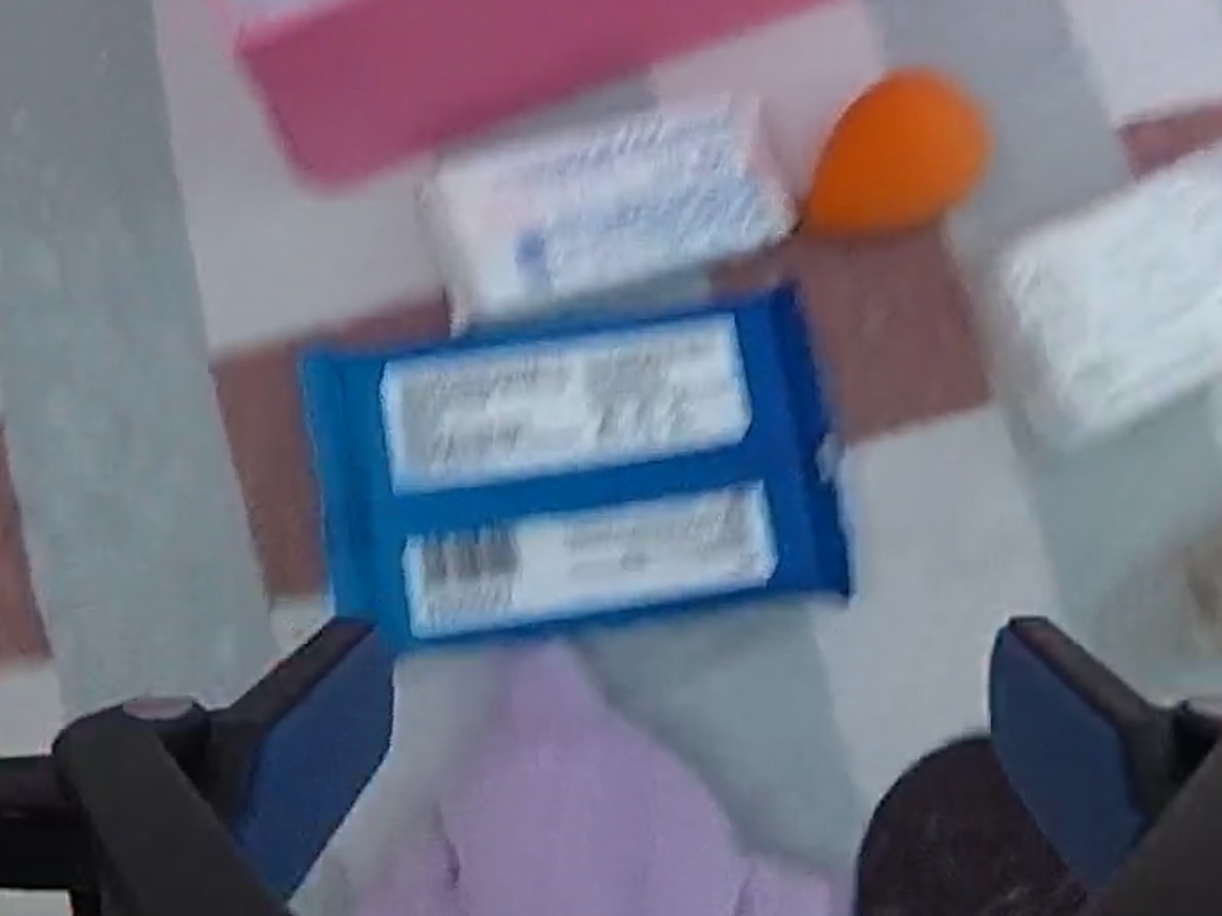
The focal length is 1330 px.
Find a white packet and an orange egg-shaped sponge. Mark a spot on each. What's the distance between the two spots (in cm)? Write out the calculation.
White packet: pixel (1164, 287), depth: about 34.7 cm
Orange egg-shaped sponge: pixel (897, 153), depth: about 34.2 cm
Difference across the image: about 8.3 cm
Depth difference = 34.7 - 34.2 = 0.5 cm
Distance = sqrt(difference across the image^2 + depth difference^2) = sqrt(8.3^2 + 0.5^2) = 8.3 cm
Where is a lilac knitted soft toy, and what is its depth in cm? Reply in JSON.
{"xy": [568, 838], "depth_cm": 29.8}
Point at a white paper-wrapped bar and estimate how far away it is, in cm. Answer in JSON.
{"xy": [603, 207], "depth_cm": 34.1}
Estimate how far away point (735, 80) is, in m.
0.373
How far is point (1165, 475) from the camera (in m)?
0.363
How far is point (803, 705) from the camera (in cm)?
34.1
